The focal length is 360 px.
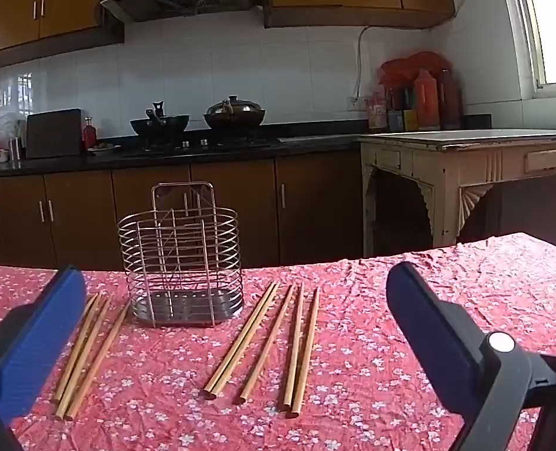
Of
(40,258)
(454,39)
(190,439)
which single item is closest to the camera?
(190,439)

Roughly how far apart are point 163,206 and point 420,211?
1.143 meters

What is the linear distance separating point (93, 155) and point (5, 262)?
32.29 inches

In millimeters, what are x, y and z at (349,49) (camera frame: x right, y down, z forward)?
(468, -1075, 2035)

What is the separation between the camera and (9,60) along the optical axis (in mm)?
1688

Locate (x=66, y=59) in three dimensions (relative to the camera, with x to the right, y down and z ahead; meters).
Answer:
(-1.362, -1.046, 1.874)

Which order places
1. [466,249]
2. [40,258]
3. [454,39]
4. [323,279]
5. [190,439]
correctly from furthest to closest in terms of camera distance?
[454,39]
[40,258]
[466,249]
[323,279]
[190,439]

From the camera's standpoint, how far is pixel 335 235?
1722 mm

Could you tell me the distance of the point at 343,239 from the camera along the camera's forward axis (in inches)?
68.20

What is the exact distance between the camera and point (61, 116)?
1905 millimetres

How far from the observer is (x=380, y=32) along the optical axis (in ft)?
6.639

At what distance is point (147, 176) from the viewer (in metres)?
1.559

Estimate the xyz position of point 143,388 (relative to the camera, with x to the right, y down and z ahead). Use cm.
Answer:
(-12.4, 16.3, 31.0)

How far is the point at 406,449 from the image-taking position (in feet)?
0.756

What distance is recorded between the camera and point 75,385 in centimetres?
29.3

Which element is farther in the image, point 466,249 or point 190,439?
point 466,249

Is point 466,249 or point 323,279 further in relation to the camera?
point 466,249

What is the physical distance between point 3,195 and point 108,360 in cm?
171.8

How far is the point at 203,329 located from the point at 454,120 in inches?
75.88

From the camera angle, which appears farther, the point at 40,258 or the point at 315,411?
the point at 40,258

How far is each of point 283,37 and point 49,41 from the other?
56.00 inches

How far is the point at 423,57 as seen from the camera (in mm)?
1945

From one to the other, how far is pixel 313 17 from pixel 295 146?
828 millimetres
